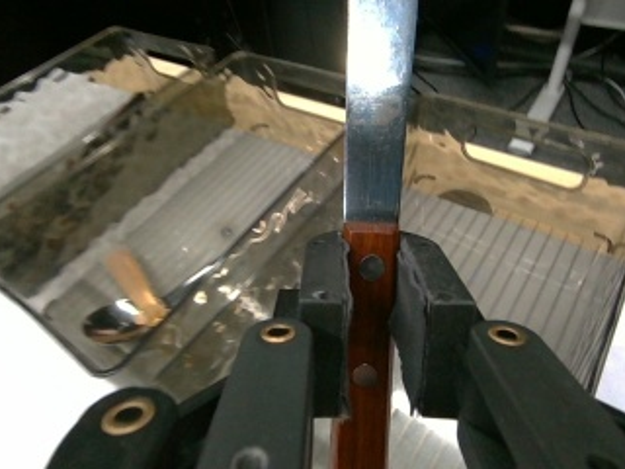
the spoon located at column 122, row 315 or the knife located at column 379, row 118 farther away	spoon
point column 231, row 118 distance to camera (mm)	402
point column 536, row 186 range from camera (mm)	287
